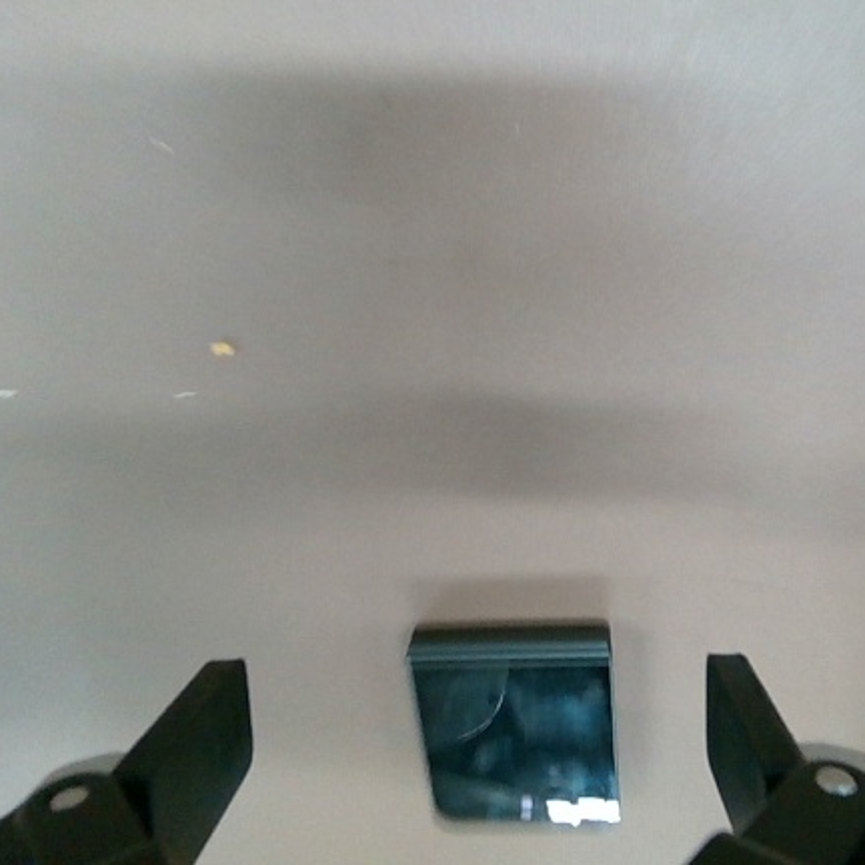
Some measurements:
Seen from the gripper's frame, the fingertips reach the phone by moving 0.6 cm to the right, 7.9 cm down and 11.4 cm forward.
